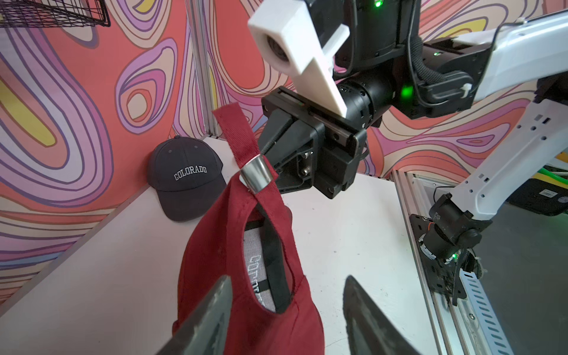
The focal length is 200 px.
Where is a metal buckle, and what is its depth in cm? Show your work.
Pixel: (256, 174)
Edges: (247, 162), (265, 186)
Size in the image = sqrt((265 - 247)**2 + (186 - 162)**2) = 30 px
Real size ~ 2.1 cm
Distance from the camera = focal length * real size / size in the image = 200 * 2.1 / 30 = 14.0 cm
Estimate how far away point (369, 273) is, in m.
0.426
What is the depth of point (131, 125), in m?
0.513
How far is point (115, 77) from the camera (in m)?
0.454
